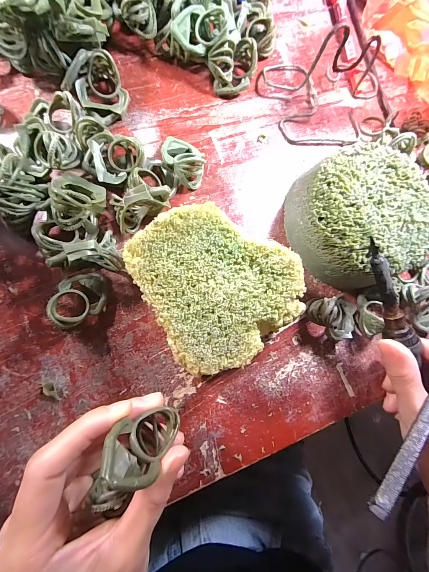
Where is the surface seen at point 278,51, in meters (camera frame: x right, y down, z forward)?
(0.060, -0.219, 0.244)

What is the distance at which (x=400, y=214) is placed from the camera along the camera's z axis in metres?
0.19

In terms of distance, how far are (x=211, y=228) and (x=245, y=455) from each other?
0.16 meters

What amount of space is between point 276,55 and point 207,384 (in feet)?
0.97

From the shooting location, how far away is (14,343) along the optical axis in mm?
174

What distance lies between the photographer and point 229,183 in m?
0.22

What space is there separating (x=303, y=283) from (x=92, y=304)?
14.1 cm

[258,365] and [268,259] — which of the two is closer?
[268,259]

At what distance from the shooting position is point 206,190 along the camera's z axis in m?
0.21

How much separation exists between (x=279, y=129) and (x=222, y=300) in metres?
0.17

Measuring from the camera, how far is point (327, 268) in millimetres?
203

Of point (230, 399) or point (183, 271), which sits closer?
point (183, 271)

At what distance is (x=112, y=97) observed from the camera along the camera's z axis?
7.84 inches

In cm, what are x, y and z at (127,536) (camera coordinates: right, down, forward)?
(-4.1, 11.8, 12.3)

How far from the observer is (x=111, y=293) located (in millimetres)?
187

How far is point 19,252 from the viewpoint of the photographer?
7.17 inches

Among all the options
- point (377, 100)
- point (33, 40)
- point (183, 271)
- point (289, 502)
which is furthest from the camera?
point (289, 502)

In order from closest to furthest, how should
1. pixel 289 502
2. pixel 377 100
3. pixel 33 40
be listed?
pixel 33 40 → pixel 377 100 → pixel 289 502

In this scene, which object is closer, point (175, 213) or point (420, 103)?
point (175, 213)

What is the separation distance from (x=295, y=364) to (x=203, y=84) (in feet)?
0.81

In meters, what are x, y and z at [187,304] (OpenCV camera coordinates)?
(-0.016, 0.011, 0.157)

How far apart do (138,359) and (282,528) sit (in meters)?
0.28

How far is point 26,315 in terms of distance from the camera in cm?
17.7
